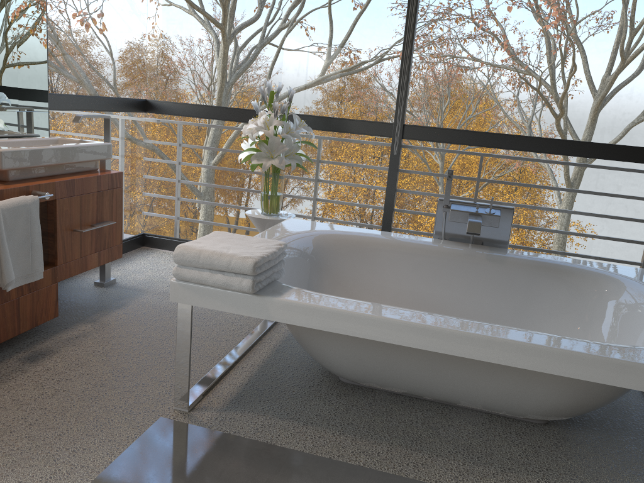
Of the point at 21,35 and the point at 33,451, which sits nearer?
the point at 33,451

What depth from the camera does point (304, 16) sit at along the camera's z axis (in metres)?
14.9

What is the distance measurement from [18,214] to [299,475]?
149 centimetres

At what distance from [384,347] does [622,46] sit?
14283mm

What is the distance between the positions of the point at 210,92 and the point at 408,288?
138 feet

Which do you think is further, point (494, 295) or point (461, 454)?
point (494, 295)

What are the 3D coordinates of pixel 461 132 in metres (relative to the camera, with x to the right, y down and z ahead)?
(0.86, -0.64, 3.44)

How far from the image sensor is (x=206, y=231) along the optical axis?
53.9 feet

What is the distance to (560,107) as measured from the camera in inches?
544

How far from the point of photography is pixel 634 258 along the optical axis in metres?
4.76

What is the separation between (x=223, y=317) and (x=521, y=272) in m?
1.55

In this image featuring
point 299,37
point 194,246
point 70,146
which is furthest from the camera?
point 299,37

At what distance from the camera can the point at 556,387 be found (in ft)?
6.38

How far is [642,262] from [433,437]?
16.6 feet

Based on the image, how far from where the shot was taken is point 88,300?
3045mm

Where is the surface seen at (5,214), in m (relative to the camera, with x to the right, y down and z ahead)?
(-1.23, -0.08, 2.16)

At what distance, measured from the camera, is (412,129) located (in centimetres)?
352

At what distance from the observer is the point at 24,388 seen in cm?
212

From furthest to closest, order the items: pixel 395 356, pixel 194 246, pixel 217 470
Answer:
pixel 395 356
pixel 194 246
pixel 217 470

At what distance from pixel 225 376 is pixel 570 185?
15.2m

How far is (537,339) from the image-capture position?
1720 millimetres

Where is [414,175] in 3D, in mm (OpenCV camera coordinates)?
(8733, -5721, 52503)

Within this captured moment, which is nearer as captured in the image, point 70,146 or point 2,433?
point 2,433
